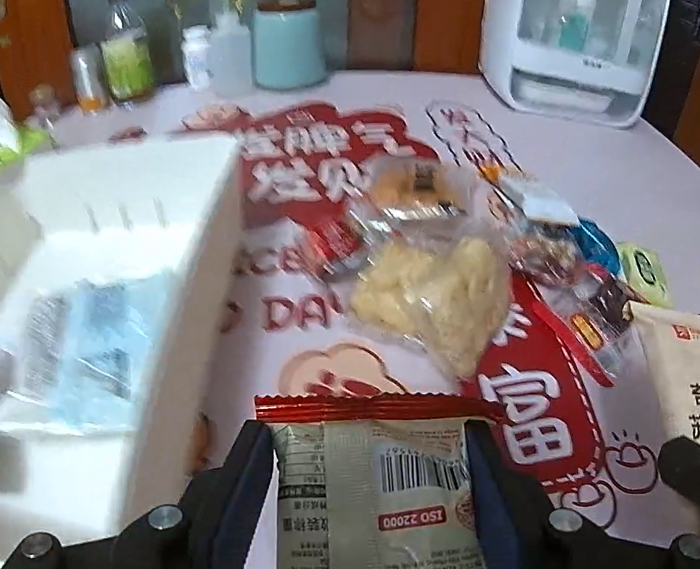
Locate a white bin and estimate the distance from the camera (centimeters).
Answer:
[186, 276], 20.5 centimeters

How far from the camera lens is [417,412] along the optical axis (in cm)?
11.9

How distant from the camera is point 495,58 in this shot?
567mm

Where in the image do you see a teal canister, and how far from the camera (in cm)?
(289,44), 54.9 cm

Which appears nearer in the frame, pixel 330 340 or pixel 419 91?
pixel 330 340

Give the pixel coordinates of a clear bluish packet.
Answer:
[97,350]

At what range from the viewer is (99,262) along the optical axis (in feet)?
1.092

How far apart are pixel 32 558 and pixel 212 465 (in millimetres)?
174

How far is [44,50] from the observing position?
0.557 metres

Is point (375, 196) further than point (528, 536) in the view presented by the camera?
Yes

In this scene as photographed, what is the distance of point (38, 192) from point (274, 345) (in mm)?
264

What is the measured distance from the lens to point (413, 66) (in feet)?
2.270

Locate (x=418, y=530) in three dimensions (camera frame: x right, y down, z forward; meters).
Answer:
(0.016, 0.057, 0.093)

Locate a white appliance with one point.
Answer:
(576, 26)

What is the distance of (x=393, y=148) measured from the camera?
0.470 metres

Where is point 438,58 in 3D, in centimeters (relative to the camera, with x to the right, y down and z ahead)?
(14.3, -37.5, 67.4)

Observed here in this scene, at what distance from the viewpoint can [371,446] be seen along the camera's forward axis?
0.112m

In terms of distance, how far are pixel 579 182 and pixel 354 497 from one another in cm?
45.6

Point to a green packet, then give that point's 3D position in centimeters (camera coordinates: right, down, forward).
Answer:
(646, 276), at (23.6, -1.0, 30.7)

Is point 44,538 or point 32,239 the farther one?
point 32,239

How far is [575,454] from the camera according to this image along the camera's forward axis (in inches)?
8.89

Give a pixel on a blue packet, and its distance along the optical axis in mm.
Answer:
(595, 243), 327 mm

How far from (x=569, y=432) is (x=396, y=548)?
191 millimetres
